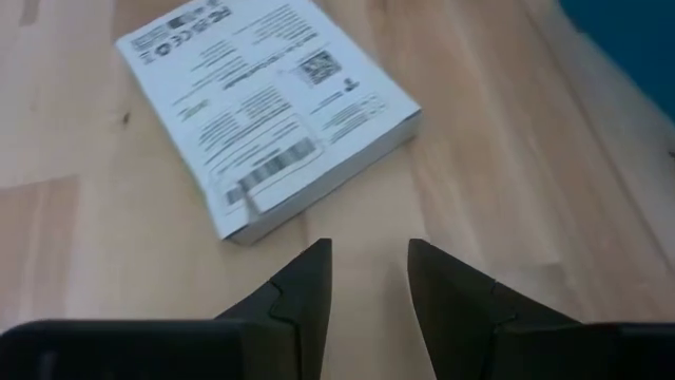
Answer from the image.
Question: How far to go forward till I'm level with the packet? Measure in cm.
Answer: Roughly 4.1 cm.

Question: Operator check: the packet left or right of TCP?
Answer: Left.

